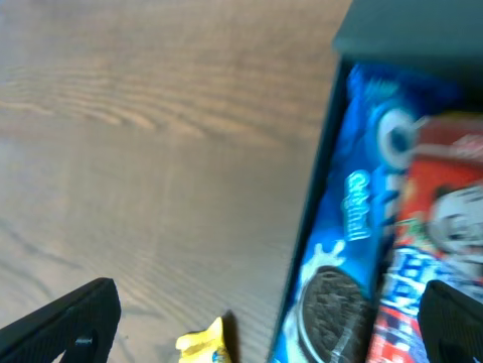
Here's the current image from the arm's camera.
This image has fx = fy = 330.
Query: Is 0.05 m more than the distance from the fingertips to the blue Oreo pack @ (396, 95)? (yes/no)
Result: no
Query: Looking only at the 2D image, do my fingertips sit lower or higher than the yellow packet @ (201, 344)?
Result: higher
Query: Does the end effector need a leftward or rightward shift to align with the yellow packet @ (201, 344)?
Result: left
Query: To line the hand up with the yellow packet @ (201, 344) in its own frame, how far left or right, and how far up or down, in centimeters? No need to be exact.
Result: left by 5; down by 17
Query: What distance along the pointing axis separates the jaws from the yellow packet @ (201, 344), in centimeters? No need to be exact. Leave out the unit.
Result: 12
